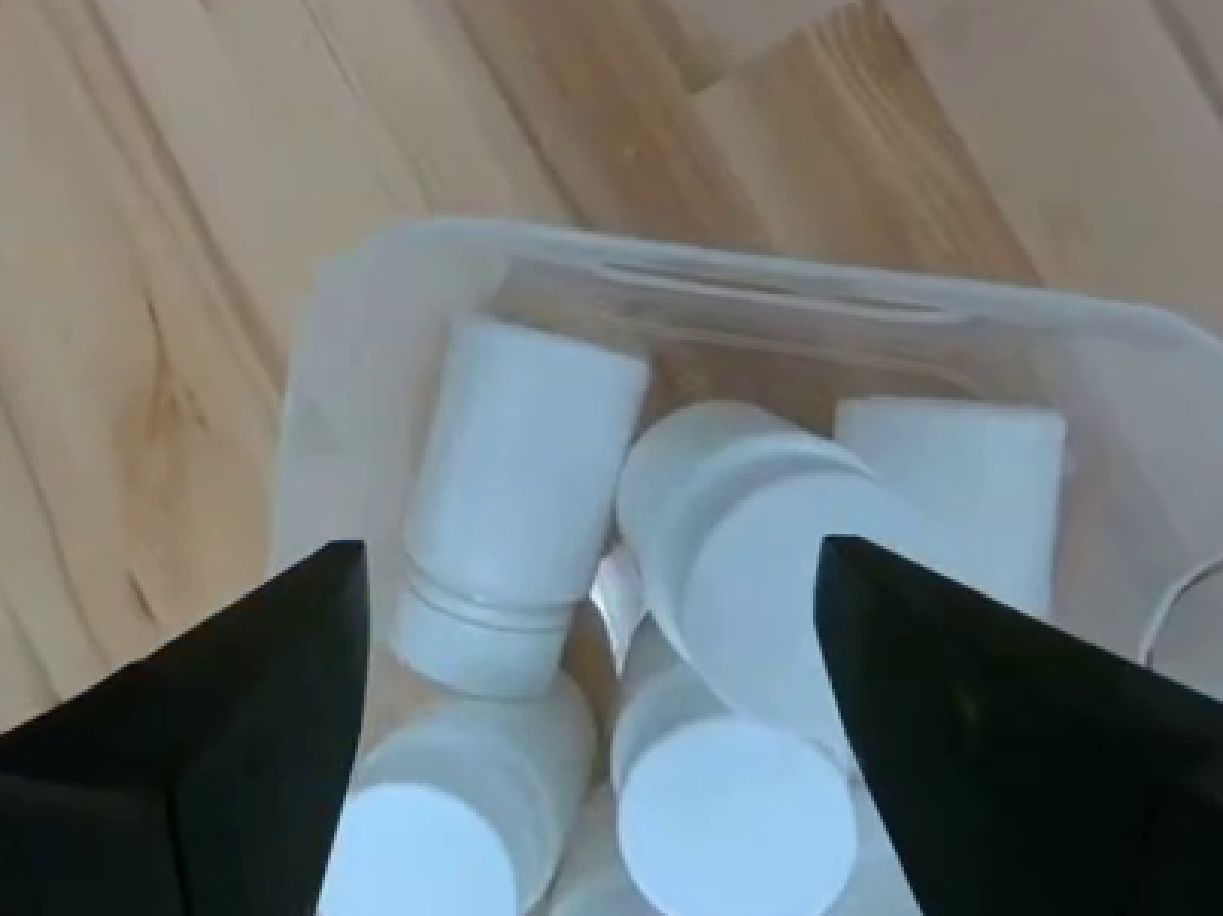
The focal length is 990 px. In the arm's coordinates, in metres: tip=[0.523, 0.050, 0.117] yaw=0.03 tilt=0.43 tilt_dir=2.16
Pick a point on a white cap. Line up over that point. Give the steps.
White cap: pixel (738, 614)
Spot straight below the gripper: (642, 545)
Error right in the picture ~ 0.015 m
Error up in the picture ~ -0.007 m
Picture right, in the arm's axes = (cos(yaw), sin(yaw)) = (cos(0.03), sin(0.03)) = (1.000, 0.030)
Picture up, in the arm's axes = (-sin(yaw), cos(yaw)) = (-0.030, 1.000)
Move = error right * picture right + error up * picture up = 0.015 * (1.000, 0.030) + (-0.007) * (-0.030, 1.000) = (0.015, -0.007) m
New position = tip + move = (0.523, 0.050) + (0.015, -0.007) = (0.538, 0.043) m
Length of the move = sqrt(0.015**2 + (-0.007)**2) = 0.017 m
Lined up before moving (within 0.02 m)? 0.017 < 0.02, so yes
